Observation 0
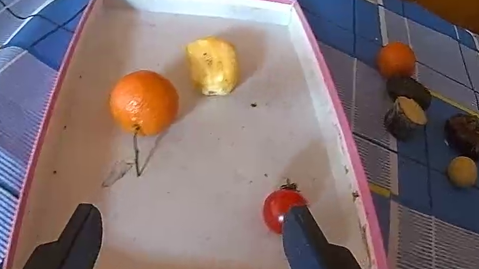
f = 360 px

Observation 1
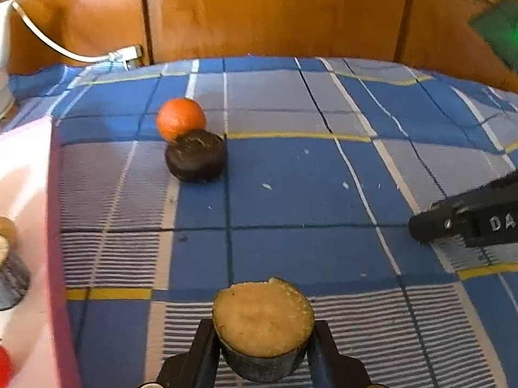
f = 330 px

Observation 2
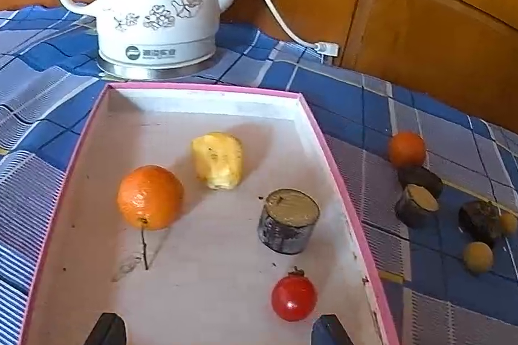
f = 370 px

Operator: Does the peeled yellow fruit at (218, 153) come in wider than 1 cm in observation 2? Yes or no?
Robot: Yes
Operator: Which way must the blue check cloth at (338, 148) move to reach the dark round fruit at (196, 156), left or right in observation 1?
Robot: left
